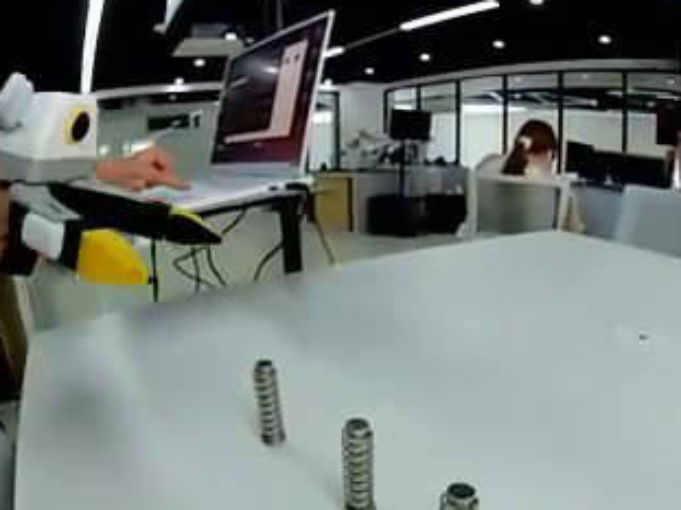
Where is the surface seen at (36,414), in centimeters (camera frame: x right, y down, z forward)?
(-27.7, 12.8, 33.3)

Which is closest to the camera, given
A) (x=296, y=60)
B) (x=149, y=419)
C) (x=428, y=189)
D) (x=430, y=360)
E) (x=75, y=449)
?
(x=75, y=449)

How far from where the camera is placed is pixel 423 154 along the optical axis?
19.508 feet

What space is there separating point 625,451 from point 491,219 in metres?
1.922

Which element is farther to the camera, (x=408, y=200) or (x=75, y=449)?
(x=408, y=200)

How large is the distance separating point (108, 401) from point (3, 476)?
0.124m

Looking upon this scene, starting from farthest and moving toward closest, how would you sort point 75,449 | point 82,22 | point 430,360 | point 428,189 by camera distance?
point 428,189 > point 82,22 > point 430,360 > point 75,449

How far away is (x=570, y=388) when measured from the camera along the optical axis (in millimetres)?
345

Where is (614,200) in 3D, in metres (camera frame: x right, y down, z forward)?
(2.919, -0.715, 4.390)

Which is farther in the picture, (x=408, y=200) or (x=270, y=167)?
(x=408, y=200)

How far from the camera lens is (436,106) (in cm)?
613.7

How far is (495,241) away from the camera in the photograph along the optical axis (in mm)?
1011

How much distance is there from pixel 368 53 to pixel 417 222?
2.539m

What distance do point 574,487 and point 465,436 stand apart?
0.086 metres

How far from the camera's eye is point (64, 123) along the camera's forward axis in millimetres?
275

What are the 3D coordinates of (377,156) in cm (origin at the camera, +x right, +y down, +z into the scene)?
(46.6, -128.1, 588.6)

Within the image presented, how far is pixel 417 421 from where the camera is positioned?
1.032 feet

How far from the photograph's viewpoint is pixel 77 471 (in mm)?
257

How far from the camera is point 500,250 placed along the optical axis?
0.910 meters

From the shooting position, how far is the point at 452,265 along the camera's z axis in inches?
30.73

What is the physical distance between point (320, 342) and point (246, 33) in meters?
5.576

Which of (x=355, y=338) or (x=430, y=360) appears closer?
(x=430, y=360)

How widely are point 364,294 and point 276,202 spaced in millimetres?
172
